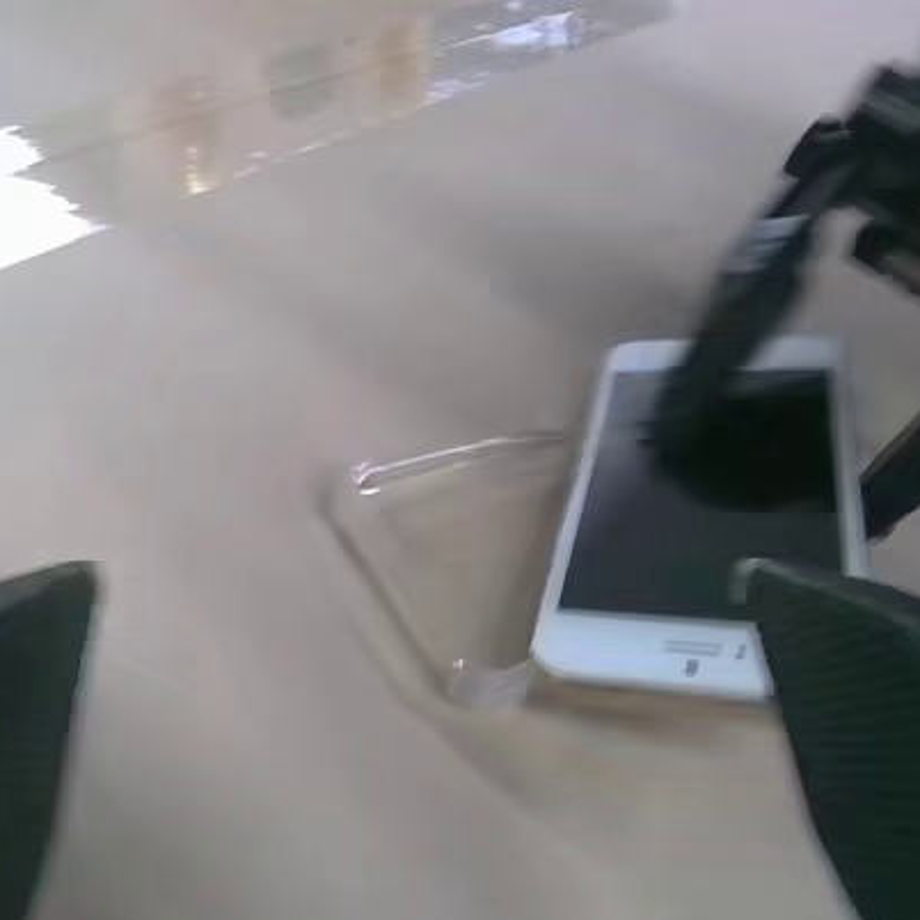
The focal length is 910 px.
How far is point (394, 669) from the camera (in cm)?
17.8
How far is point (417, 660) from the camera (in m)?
0.180
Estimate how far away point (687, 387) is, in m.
0.202
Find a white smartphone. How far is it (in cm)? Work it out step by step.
Position in the image: (641, 612)
Edges: (571, 496), (860, 527)
Span in the image = √((860 - 571)² + (527 - 496)²) = 291 px
Actual span ≈ 5.8 cm
Depth = focal length · actual span / span in the image = 910 · 5.8 / 291 = 18.1 cm
